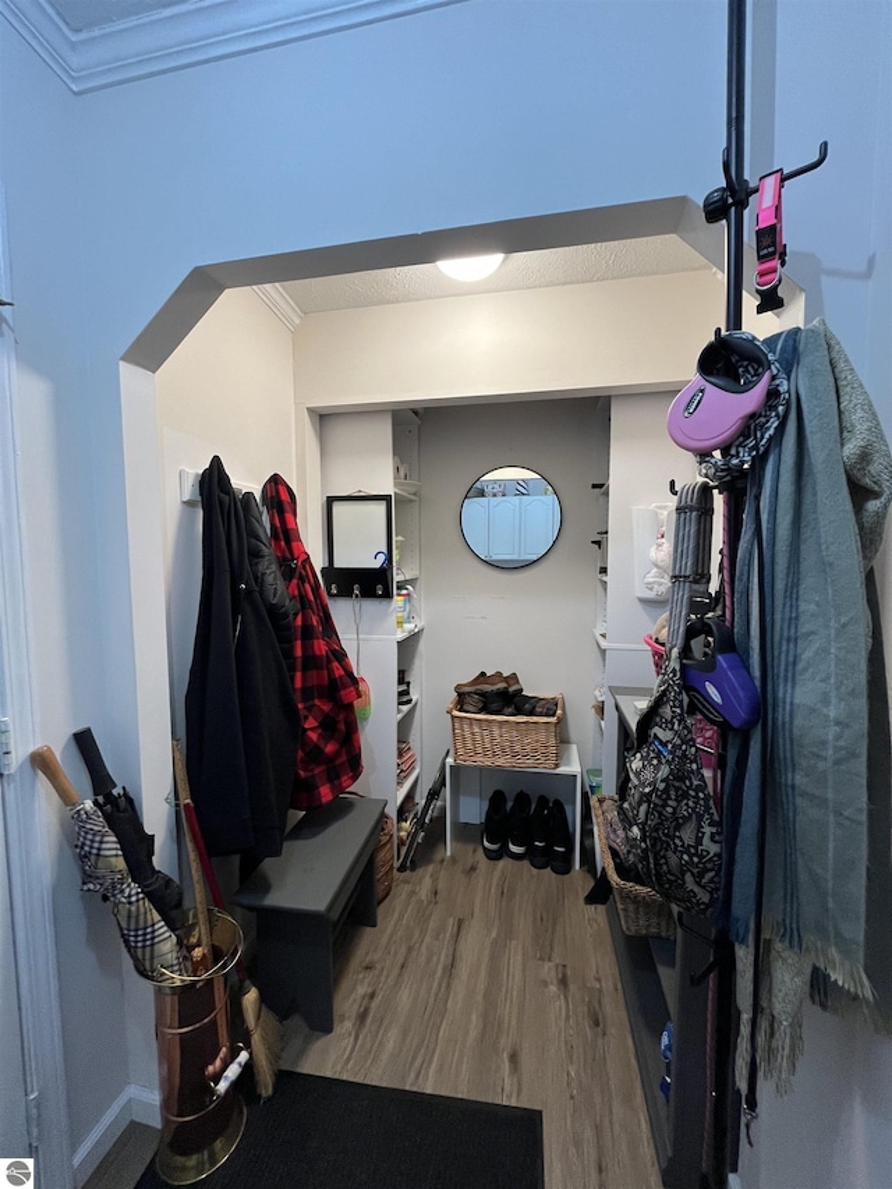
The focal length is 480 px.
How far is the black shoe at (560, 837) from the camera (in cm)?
226.2
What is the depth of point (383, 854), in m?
2.025
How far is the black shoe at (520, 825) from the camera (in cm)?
234.8
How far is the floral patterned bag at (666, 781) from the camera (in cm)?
69.7
